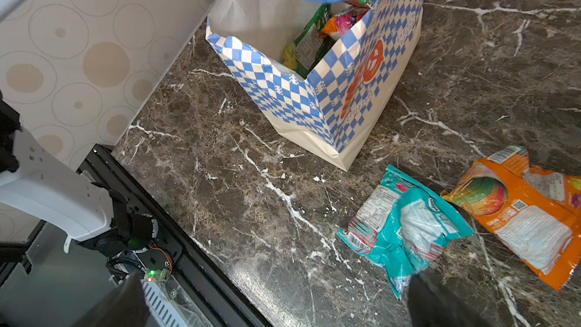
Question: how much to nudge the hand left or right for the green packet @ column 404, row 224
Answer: 171 mm to the right

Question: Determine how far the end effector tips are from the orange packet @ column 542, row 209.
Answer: 379 mm

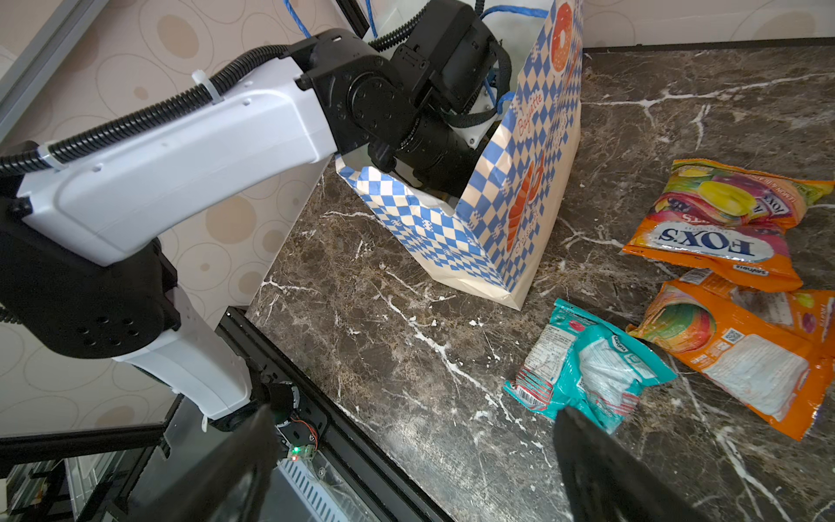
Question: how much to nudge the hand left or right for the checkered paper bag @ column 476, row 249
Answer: 48 mm to the right

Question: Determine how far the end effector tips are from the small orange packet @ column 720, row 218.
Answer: 420 mm

